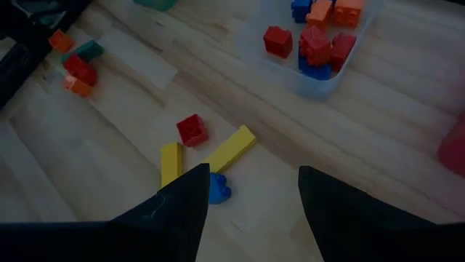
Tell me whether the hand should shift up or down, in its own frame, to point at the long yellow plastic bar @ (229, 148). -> down
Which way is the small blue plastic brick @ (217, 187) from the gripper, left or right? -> left
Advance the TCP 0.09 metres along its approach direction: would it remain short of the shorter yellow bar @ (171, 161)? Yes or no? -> yes
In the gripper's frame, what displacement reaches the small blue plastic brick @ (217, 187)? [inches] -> left 1.2 inches, down 3.8 inches and forward 5.2 inches
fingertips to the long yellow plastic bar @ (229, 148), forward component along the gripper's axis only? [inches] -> approximately 6.8 inches
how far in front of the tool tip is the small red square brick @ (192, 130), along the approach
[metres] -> approximately 0.200 metres
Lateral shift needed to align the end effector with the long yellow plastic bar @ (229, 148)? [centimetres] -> left 1.9 centimetres
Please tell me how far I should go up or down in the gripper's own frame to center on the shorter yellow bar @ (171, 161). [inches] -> down 3.6 inches
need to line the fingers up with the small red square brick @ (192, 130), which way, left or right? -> left
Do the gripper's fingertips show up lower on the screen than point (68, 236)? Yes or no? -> no
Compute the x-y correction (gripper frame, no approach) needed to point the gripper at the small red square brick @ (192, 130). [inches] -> left 2.7 inches and down 2.1 inches
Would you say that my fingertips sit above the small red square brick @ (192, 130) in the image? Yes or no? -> no
